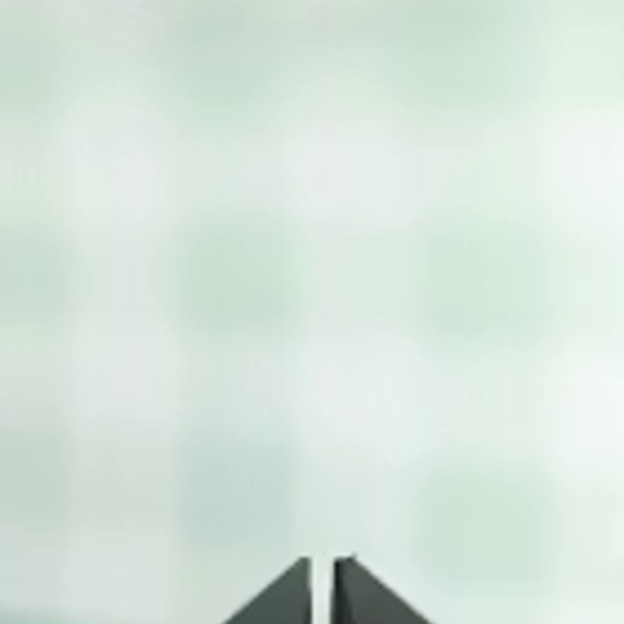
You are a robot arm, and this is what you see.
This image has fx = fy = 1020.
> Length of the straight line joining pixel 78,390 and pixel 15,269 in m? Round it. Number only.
0.05
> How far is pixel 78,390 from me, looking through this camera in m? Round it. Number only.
0.35
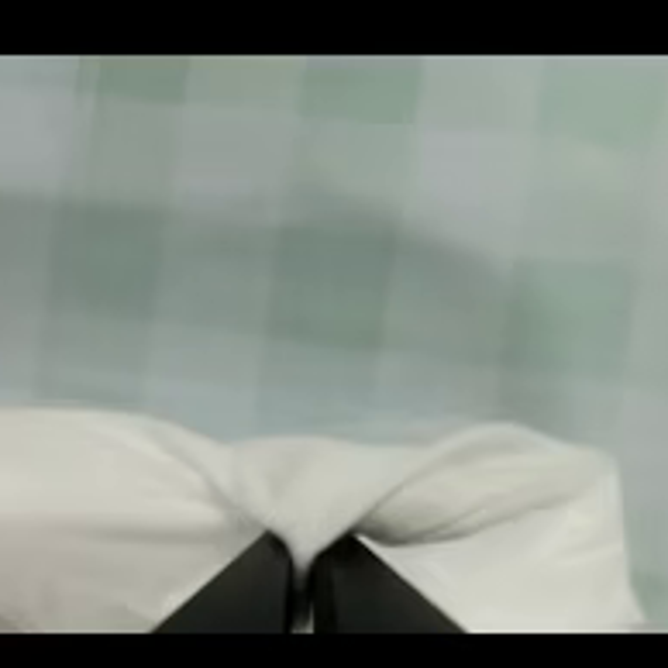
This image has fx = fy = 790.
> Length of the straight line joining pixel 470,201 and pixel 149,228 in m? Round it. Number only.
0.11
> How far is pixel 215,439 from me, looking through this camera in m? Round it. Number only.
0.27
